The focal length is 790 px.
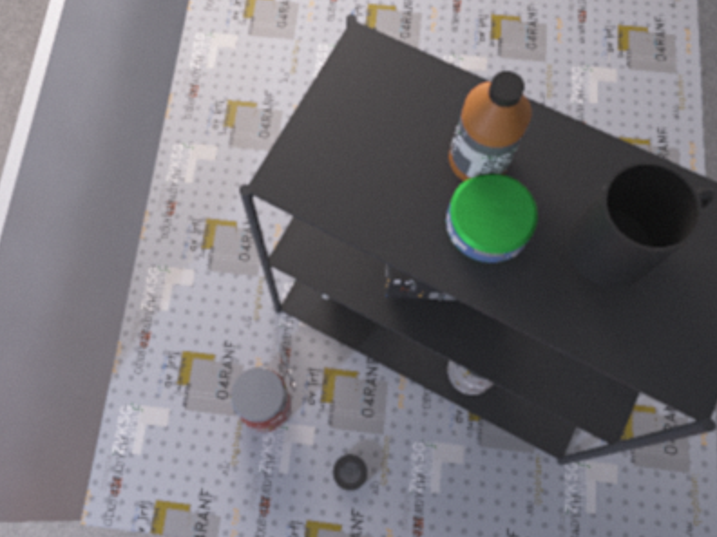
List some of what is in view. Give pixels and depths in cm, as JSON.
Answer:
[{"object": "bottle", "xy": [491, 127], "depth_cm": 71.9}, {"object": "jar", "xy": [261, 400], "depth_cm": 113.0}, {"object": "can", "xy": [491, 217], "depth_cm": 77.7}]

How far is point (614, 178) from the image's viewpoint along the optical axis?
2.333ft

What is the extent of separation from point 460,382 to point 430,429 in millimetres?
100

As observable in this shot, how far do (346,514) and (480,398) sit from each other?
0.898 feet

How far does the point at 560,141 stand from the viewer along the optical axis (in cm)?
84.2

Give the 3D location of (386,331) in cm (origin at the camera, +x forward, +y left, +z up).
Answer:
(129.3, -4.5, -10.3)

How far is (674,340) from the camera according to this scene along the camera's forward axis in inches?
30.80

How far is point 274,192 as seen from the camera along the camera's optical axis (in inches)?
32.17

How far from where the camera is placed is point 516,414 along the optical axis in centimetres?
126.0

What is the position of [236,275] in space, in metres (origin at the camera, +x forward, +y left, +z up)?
(1.322, 0.206, -0.012)

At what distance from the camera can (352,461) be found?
4.034 ft

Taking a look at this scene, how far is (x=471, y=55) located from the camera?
145.9 centimetres

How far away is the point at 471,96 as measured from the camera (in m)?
0.73

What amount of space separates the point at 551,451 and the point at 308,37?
0.84 meters

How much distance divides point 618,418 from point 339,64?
55.5 cm
